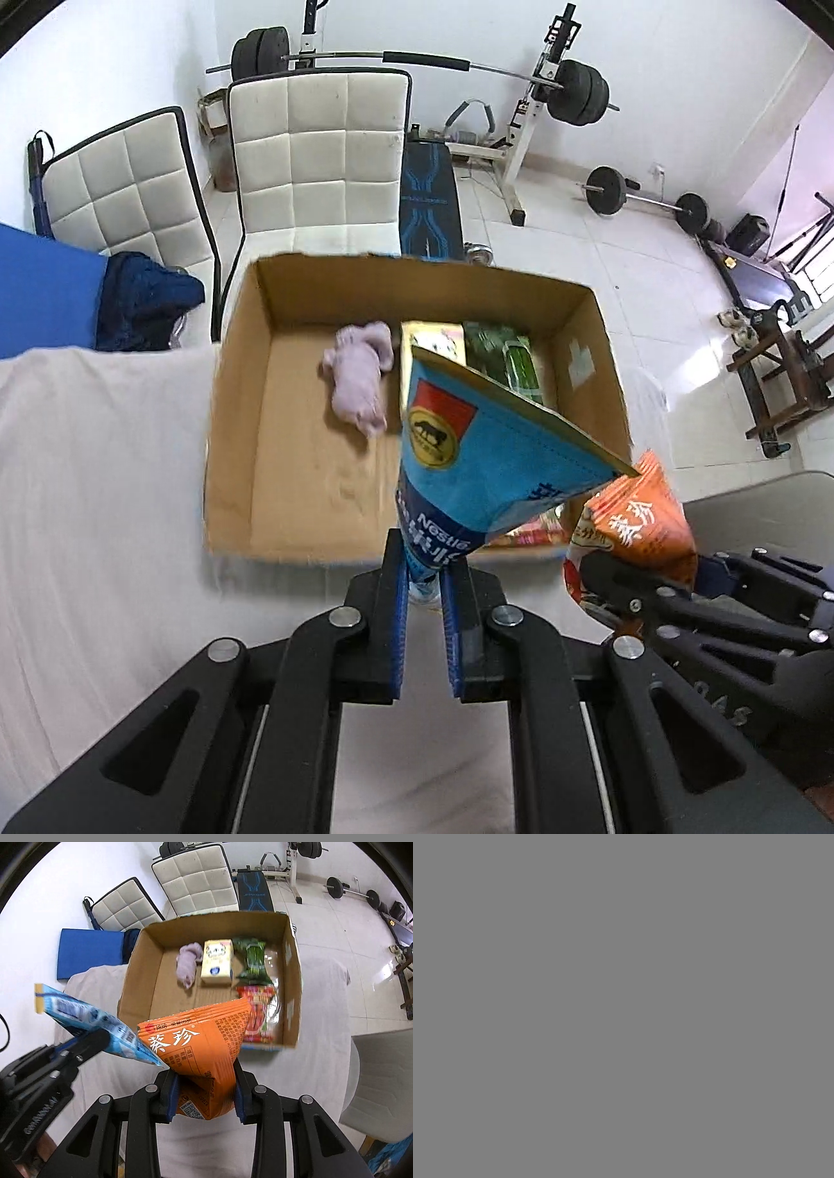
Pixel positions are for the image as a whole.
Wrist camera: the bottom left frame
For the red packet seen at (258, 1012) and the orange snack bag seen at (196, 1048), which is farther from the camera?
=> It would be the red packet.
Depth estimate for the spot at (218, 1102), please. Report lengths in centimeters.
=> Estimated at 8.6 cm.
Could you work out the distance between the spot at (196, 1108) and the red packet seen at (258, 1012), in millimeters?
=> It's about 254 mm.
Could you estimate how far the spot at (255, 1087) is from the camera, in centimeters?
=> I'd say 7.6 cm.
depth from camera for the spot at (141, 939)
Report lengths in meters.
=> Roughly 0.305 m from the viewpoint.
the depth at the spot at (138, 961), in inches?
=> 12.1 in.
